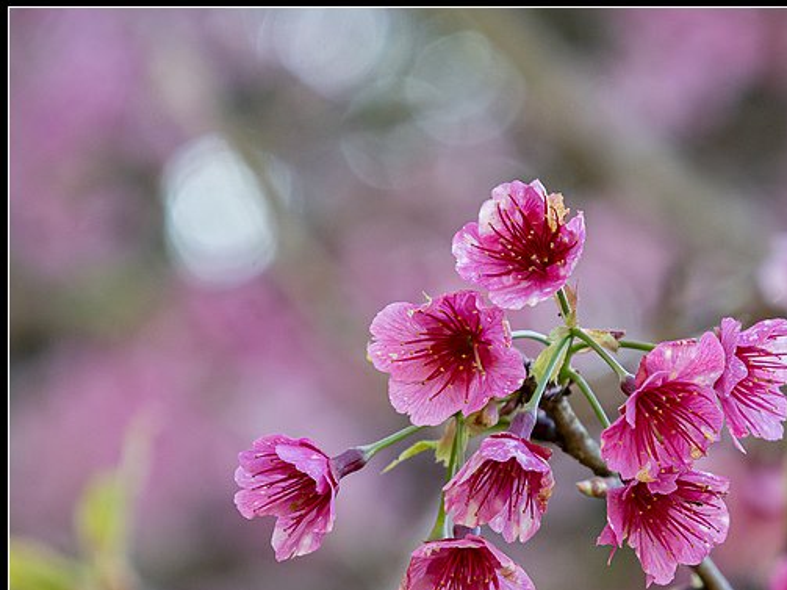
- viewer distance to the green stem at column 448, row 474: 11.4 inches.
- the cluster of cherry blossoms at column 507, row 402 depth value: 11.4 inches.
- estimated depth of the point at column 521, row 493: 11.2 inches.
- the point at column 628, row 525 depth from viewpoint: 11.3 inches.
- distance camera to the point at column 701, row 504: 11.3 inches.
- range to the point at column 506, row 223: 11.4 inches.
